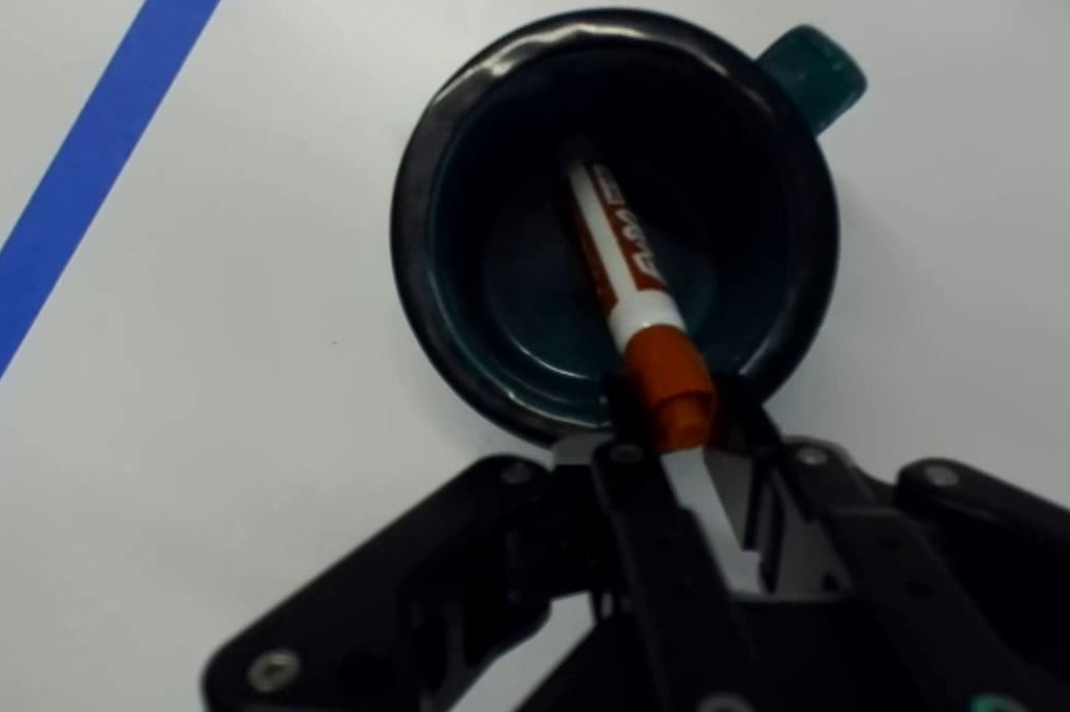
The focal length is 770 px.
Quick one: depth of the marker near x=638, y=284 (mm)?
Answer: 188 mm
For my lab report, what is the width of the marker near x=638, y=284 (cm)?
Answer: 1.7 cm
